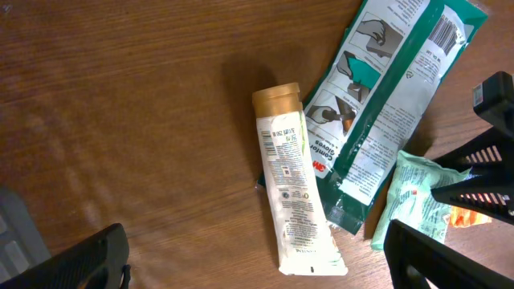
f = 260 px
Would you need to subtract from the barcode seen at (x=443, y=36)'s x-coordinate to reach the centre's x? yes
Which direction, right or left, must x grow across the image so that the gold cap seen at (x=275, y=100) gets a larger x than the barcode? left
Taking the top-left corner as the origin, which would have the minimum y pixel coordinate, the green packet seen at (x=413, y=207) or the barcode? the barcode
If the wrist camera were aimed at the gold cap seen at (x=275, y=100), which way should it pan to aim at the green packet seen at (x=413, y=207), left or right? right
Compared with the green packet seen at (x=413, y=207), does the gold cap seen at (x=275, y=100) have more room between it and the photo's bottom edge? yes
